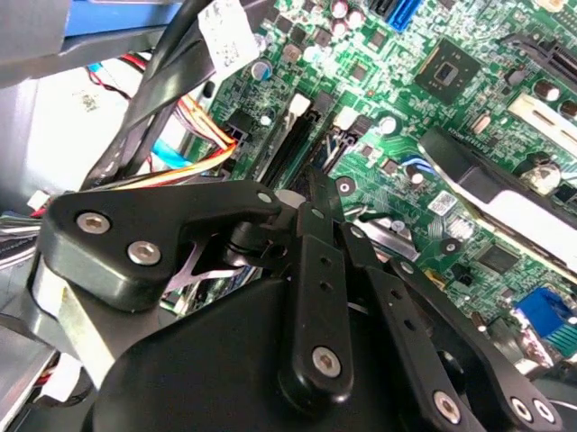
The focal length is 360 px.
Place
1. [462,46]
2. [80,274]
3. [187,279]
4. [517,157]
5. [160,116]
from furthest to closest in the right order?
1. [517,157]
2. [462,46]
3. [160,116]
4. [187,279]
5. [80,274]

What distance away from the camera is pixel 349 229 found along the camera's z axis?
13.3cm

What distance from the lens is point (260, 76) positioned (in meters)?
0.160

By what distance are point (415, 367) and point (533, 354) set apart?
196 mm

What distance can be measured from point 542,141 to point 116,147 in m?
0.192

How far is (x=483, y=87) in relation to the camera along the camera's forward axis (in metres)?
0.162

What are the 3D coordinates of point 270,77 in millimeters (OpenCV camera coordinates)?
(-8, -63, 165)

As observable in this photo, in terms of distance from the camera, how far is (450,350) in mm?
101

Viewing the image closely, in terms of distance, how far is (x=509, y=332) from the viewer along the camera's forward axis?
22.8cm

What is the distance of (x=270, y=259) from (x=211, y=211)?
0.087ft

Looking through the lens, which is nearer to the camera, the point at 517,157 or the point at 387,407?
the point at 387,407

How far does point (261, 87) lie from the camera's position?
16.7cm

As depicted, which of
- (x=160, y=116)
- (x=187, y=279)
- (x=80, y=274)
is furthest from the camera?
(x=160, y=116)

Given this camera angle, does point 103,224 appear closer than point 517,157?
Yes

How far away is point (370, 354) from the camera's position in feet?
0.271

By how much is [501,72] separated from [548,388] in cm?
15.9

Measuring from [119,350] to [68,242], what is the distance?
23mm

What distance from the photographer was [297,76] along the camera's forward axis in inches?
6.45

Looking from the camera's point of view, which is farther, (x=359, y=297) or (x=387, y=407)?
(x=359, y=297)

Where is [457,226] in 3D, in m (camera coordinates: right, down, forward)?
(0.096, 0.007, 0.201)

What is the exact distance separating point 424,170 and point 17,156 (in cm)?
23.3

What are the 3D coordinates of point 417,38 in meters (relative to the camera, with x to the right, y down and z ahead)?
(0.057, -0.076, 0.153)

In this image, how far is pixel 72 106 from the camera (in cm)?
19.3
